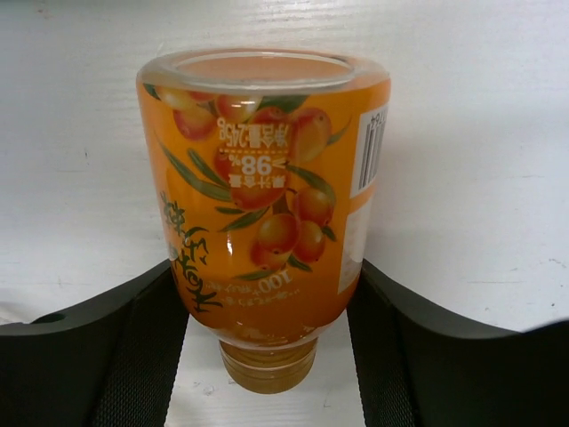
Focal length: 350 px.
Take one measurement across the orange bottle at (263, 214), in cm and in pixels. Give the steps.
Real size ≈ 12.6 cm
Endpoints: (263, 50), (263, 392)
Size in pixels = 392 − 50 = 342 px
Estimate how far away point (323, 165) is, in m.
0.082
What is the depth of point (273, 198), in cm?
8.3
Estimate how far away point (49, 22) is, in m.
0.122
